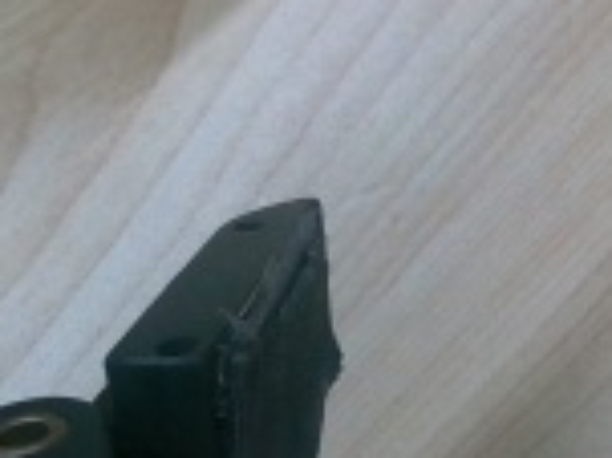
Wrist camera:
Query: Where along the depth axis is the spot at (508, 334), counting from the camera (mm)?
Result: 158 millimetres
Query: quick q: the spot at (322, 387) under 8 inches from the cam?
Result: yes
